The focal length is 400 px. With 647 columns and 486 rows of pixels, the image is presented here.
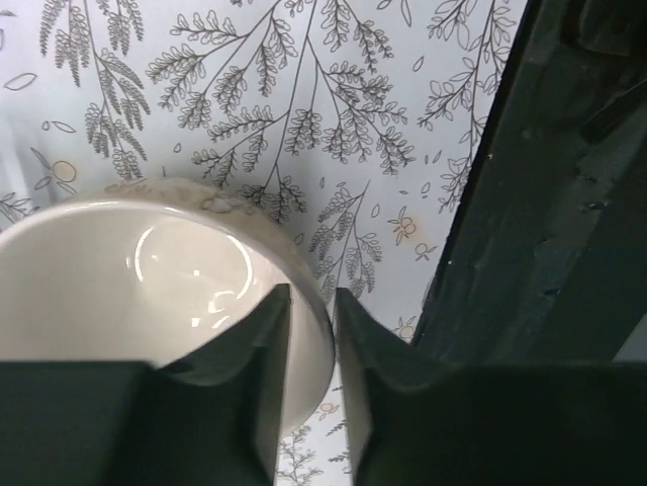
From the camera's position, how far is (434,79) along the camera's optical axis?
0.15m

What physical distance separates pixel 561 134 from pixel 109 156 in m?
0.19

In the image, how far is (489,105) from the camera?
15.5 centimetres

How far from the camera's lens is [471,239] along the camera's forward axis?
7.41 inches

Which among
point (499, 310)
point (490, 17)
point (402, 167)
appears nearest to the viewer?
point (490, 17)

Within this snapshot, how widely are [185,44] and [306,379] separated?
0.431ft

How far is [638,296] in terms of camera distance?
0.21 meters

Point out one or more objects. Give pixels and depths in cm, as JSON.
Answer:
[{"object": "plain white bowl", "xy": [121, 273], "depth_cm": 17.0}]

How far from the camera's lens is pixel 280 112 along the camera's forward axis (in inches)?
6.04

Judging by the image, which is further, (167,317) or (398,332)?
(398,332)

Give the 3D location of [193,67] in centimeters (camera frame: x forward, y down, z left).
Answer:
(14.4, -6.5, 4.5)

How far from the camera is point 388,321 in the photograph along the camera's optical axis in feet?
0.69

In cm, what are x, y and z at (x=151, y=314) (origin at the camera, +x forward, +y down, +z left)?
(17.9, 3.1, 7.5)

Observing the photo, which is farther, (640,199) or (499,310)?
(499,310)

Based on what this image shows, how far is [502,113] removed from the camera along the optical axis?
0.524 ft

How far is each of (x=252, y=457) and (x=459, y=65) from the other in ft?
0.48

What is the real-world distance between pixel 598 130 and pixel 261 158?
0.14 meters

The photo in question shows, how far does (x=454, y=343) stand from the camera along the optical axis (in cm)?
22.2
